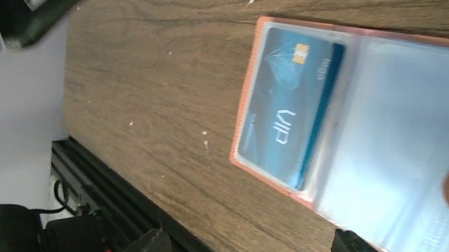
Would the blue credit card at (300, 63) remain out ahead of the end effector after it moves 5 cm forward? yes
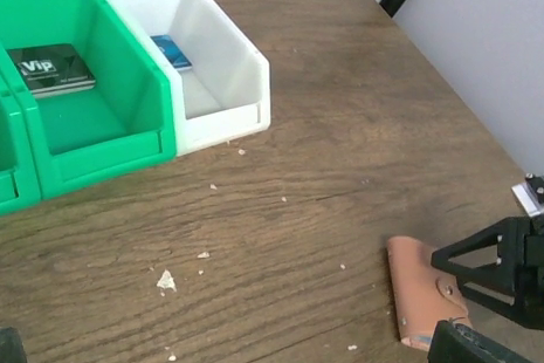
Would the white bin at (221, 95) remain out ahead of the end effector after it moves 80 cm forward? no
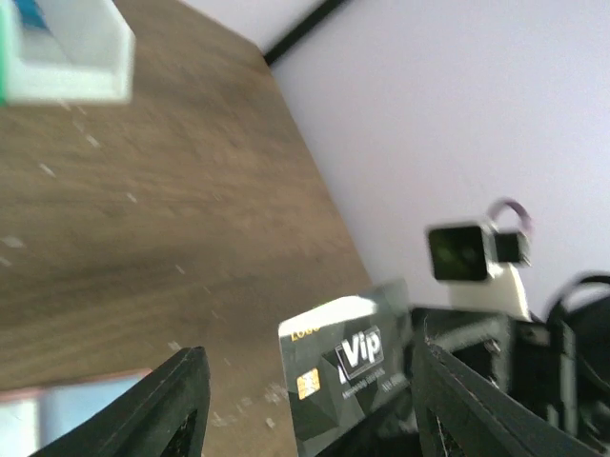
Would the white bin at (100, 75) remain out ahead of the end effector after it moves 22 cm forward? yes
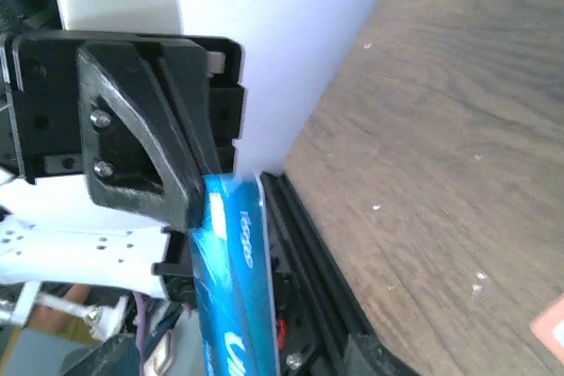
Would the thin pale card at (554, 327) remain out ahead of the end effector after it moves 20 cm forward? no
